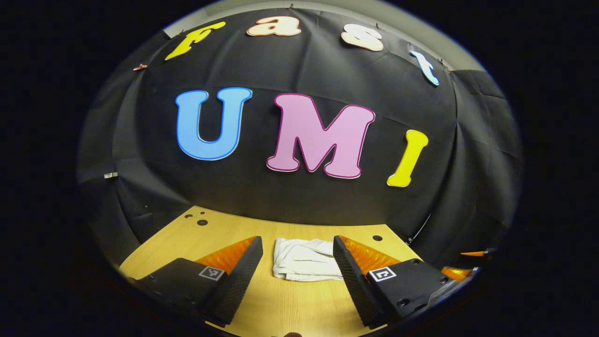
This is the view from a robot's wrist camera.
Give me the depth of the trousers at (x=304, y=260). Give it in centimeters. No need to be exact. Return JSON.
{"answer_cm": 43}
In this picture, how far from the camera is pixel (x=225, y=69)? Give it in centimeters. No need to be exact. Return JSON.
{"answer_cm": 37}
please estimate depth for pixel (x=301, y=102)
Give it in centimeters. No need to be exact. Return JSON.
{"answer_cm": 43}
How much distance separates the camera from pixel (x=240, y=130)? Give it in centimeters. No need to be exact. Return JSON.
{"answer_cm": 46}
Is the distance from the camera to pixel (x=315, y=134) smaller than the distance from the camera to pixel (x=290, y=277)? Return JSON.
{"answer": false}
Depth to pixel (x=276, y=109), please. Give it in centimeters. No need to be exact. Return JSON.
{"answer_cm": 44}
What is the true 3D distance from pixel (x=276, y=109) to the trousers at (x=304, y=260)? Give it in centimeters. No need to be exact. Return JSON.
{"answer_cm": 58}
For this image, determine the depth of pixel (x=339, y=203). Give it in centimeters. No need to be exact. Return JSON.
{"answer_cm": 60}
